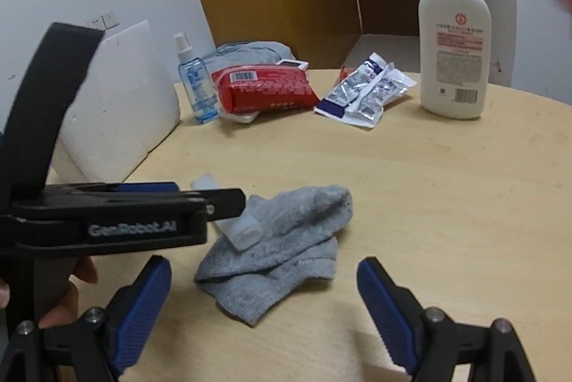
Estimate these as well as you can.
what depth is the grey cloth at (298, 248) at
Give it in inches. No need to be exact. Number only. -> 6
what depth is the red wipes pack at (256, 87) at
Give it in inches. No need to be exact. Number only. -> 11
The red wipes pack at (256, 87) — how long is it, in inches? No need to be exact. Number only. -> 4
